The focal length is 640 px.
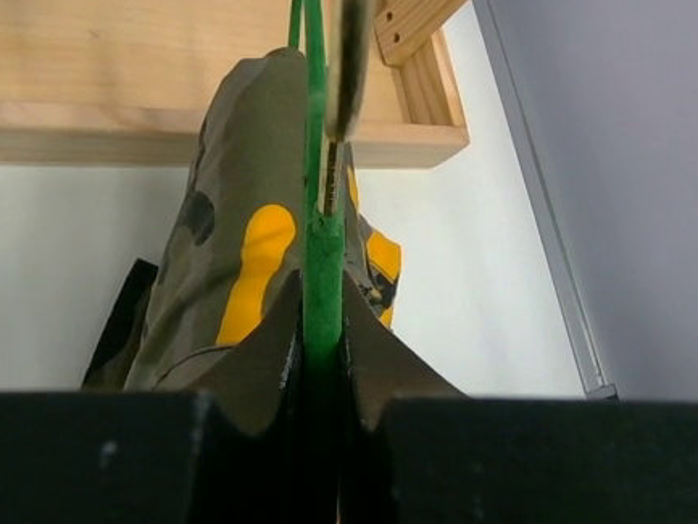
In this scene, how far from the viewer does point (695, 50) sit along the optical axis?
1.868ft

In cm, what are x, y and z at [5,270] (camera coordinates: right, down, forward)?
(-19.6, 0.5, 35.6)

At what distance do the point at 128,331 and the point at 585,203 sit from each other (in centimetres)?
49.8

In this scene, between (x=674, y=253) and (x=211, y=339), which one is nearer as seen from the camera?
(x=211, y=339)

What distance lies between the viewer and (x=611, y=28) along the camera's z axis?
63.1 cm

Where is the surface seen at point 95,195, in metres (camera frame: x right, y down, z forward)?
(-0.160, -0.042, 0.392)

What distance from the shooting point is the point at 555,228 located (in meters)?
0.641

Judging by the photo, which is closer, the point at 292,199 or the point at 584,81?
the point at 292,199

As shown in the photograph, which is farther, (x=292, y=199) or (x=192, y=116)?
(x=192, y=116)

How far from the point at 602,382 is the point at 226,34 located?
1.529 feet

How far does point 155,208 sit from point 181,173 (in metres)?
0.033

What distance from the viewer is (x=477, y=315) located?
0.539 meters

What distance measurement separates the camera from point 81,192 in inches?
15.28

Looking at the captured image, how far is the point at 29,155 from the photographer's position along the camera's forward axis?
1.194 feet

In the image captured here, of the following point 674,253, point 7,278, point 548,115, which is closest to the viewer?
point 7,278

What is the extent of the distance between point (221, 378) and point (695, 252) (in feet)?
1.989

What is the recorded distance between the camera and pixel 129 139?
1.220ft

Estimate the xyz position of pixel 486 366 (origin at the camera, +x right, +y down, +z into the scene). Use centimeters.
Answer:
(11.2, 8.5, 52.9)

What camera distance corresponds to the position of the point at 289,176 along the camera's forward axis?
23.0cm

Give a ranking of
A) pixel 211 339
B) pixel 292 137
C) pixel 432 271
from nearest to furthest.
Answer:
pixel 211 339, pixel 292 137, pixel 432 271

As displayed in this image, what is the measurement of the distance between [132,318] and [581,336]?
42.1 cm

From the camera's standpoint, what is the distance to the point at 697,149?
0.579 metres

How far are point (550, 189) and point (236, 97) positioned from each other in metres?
0.486
